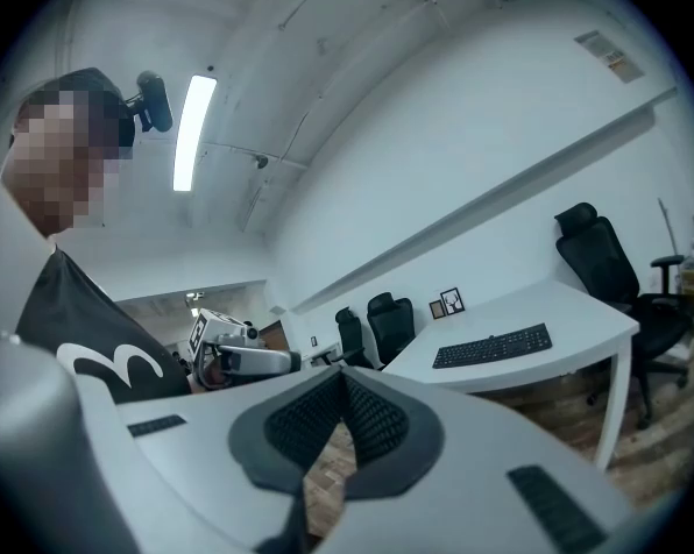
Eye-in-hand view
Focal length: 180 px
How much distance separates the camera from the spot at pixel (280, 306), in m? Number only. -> 2.69
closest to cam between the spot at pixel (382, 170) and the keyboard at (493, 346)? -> keyboard at (493, 346)
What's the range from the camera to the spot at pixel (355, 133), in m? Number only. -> 1.52
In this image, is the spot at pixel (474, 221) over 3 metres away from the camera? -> No
